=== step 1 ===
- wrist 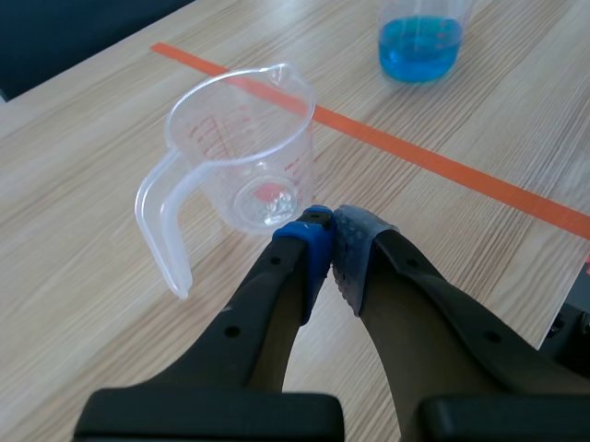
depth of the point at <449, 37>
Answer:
315 mm
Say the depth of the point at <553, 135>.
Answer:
293 mm
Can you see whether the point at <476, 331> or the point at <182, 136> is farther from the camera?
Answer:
The point at <182, 136>
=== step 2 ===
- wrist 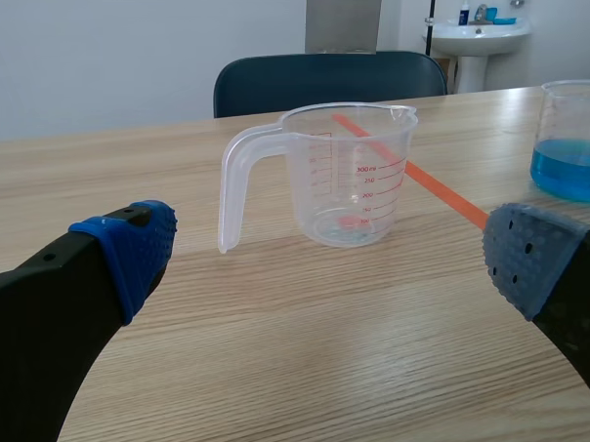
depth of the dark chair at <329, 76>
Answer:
734 mm
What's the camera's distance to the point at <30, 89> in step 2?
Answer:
853 mm
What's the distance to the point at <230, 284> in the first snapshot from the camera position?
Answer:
251 mm
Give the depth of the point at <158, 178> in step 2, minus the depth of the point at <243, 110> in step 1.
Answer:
155 mm
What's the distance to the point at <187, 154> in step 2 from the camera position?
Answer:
479 mm
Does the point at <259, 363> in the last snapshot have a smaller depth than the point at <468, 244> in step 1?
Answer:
Yes
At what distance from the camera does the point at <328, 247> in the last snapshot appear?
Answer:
286 mm
